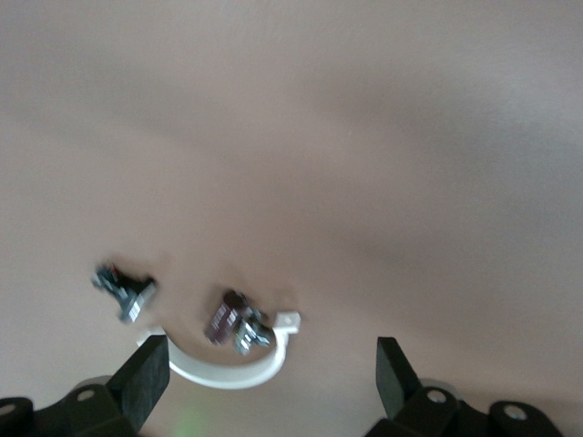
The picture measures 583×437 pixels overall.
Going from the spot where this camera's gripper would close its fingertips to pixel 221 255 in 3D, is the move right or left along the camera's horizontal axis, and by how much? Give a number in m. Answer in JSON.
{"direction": "left", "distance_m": 0.066}

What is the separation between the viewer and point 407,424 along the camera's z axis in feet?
0.288

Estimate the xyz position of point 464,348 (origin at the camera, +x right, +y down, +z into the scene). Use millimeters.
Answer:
(196, 146, 405)

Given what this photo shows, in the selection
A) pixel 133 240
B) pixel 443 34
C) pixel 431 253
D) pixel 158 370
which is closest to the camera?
pixel 158 370

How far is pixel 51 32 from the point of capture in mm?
284

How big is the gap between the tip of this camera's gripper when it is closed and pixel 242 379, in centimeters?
31.1

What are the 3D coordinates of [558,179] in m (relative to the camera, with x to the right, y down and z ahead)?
(0.230, -0.037, 0.304)

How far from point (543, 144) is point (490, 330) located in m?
0.210

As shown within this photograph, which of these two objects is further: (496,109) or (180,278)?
(180,278)

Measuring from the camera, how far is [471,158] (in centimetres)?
30.2

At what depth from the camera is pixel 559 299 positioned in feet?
1.189

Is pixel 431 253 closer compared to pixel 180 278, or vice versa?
pixel 431 253

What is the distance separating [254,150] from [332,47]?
106 mm

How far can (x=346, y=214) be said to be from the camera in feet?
1.108

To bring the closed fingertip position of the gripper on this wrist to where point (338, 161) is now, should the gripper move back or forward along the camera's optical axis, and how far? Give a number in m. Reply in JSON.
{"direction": "forward", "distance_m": 0.150}

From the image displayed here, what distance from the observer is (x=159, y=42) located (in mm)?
280

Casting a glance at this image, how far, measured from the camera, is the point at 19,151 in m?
0.337

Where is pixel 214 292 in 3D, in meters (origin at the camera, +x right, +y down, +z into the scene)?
(-0.090, 0.080, 0.400)

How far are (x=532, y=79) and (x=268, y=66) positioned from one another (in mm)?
205

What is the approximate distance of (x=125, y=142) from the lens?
0.324m

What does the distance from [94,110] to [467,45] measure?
0.314m

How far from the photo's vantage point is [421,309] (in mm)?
384

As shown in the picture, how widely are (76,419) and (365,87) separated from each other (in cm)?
27.4

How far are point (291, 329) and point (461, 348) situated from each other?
0.199 m

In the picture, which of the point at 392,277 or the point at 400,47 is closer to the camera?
the point at 400,47

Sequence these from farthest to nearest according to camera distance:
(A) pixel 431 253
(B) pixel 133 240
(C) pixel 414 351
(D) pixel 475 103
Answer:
(C) pixel 414 351
(B) pixel 133 240
(A) pixel 431 253
(D) pixel 475 103

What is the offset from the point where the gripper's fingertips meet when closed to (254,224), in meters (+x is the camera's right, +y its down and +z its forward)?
(-0.029, -0.060, 0.188)
